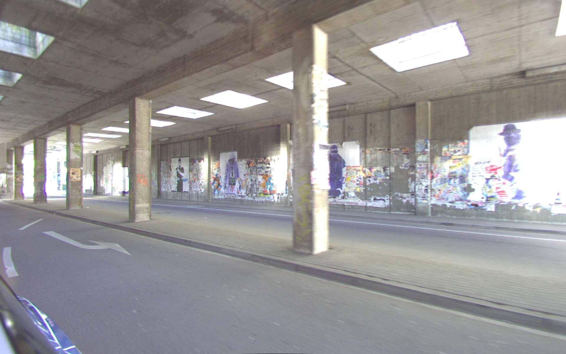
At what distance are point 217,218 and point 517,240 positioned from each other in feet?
32.4

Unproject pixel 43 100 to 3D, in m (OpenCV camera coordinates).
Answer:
(-9.93, -3.10, 12.40)

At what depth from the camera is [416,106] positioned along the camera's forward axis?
11.9 m

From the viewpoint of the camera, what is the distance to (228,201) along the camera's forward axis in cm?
1944

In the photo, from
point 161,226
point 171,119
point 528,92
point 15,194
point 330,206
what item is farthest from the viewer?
point 15,194

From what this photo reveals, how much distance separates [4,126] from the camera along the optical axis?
17.9 meters

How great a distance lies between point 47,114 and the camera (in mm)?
14780

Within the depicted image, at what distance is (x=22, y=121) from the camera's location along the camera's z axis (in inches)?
654

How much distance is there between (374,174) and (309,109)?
28.7 ft

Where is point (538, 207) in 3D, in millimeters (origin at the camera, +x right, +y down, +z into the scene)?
(8482, 994, 9600)

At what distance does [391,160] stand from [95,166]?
34.8 m

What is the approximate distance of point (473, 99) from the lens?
10.8 metres

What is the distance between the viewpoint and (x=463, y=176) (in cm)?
1093

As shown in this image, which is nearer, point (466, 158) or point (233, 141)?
point (466, 158)

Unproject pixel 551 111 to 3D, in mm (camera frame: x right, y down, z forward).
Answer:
(8728, -1985, 9401)

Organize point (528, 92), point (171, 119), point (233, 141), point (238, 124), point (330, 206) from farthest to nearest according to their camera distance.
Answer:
point (233, 141) > point (238, 124) > point (171, 119) > point (528, 92) > point (330, 206)

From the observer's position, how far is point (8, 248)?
6752 millimetres

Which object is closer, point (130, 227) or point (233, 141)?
point (130, 227)

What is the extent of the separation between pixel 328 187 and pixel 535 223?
859 cm

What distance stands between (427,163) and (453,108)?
221 cm

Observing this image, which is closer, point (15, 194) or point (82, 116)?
point (82, 116)

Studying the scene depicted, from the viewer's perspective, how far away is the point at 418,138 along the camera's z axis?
38.5 ft

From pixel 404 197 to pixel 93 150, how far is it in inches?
1250
